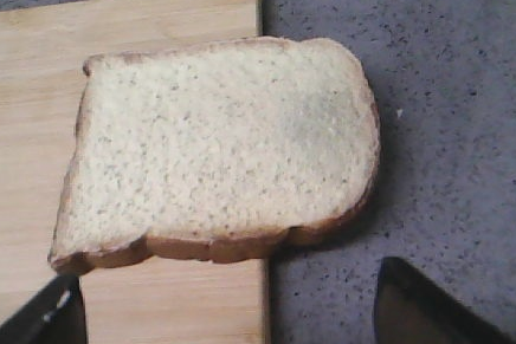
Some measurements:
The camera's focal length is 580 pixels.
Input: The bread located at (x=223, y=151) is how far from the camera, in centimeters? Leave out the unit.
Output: 25.3
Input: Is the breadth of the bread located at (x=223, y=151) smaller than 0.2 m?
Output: yes
